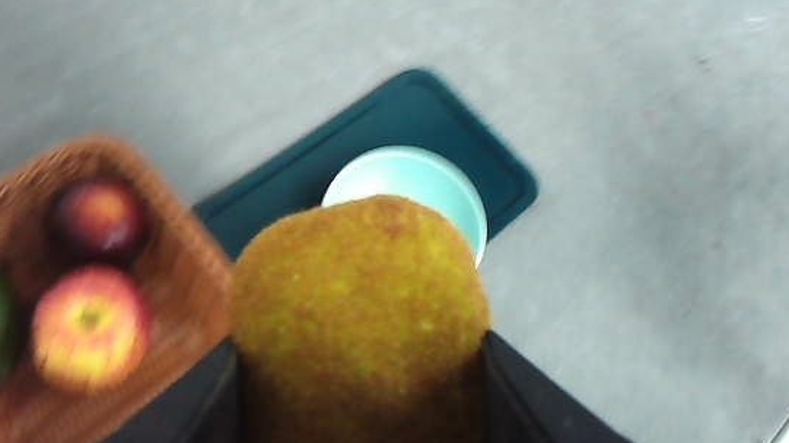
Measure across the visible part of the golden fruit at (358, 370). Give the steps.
Real size: about 4.0 cm
Edges: (243, 372), (479, 369)
Size in the image = sqrt((479 - 243)^2 + (372 - 369)^2) = 236 px
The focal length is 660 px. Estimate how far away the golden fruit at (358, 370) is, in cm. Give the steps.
Depth = focal length * real size / size in the image = 660 * 4.0 / 236 = 11.2 cm
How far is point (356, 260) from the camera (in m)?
0.112
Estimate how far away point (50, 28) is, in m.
0.559
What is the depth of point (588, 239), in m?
0.559
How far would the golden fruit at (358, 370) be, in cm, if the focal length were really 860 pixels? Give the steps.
Depth = focal length * real size / size in the image = 860 * 4.0 / 236 = 14.6 cm
